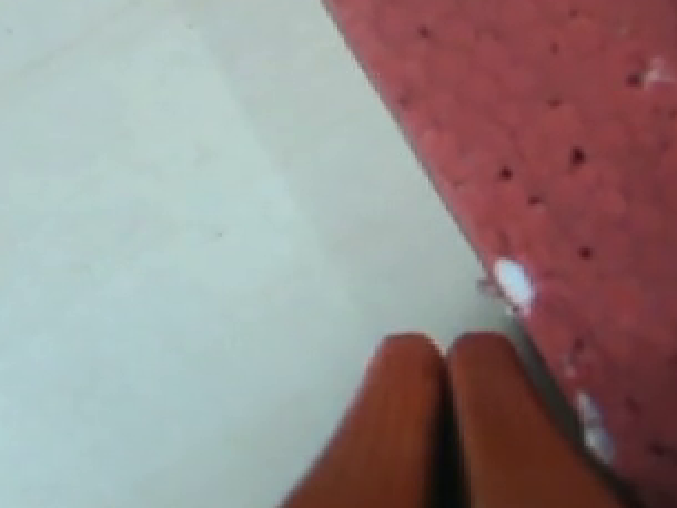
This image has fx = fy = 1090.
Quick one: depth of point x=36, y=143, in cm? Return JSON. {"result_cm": 16.0}
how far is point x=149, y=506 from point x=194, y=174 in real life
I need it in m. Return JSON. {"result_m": 0.044}
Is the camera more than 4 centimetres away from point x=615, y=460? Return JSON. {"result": true}
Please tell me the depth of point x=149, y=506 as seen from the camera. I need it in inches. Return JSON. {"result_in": 5.8}
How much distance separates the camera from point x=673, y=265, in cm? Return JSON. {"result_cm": 9.9}
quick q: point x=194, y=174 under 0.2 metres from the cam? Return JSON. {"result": true}
